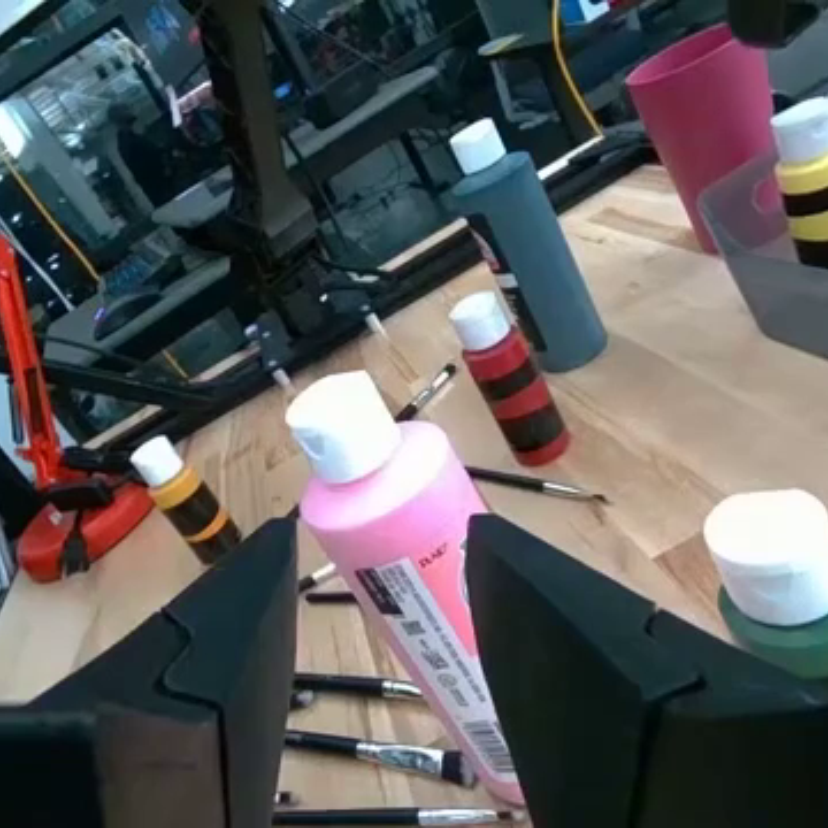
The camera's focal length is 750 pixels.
Panning a tight window horizontally from the red bottle at (500, 357) toward the green bottle at (796, 599): is that a pan to the left or right? right
Reading the image from its top edge downward, does the red bottle at (500, 357) come after the green bottle at (796, 599)? no
If the camera had to face away from the green bottle at (796, 599), which way would it rotate, left or right? left
If a lamp at the camera lit two equally pale objects, which would get less light, the green bottle at (796, 599) or the red bottle at (500, 357)? the red bottle
If a tool sits on the left side of the red bottle at (500, 357) in the camera's view and pushes it sideways, will the red bottle at (500, 357) move away from the gripper? yes
Under the rule 'ignore the green bottle at (796, 599) unless it is the nearer of it and the red bottle at (500, 357) to the lens', is the green bottle at (796, 599) ignored? no
